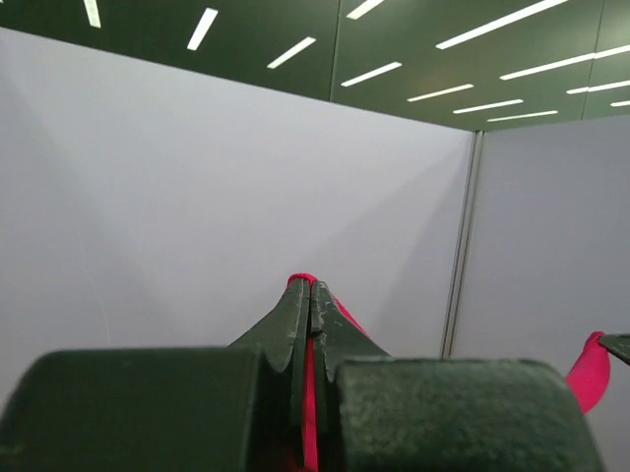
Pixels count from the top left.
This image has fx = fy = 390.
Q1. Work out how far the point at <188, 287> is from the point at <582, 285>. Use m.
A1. Just about 0.924 meters.

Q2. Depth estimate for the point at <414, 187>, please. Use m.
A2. About 1.113 meters.

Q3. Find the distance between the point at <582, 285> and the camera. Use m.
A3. Roughly 0.899 meters.

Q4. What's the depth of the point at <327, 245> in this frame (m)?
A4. It's about 1.018 meters away.

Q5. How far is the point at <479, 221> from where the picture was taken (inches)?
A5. Its depth is about 46.1 inches.

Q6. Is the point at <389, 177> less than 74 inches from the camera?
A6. Yes.

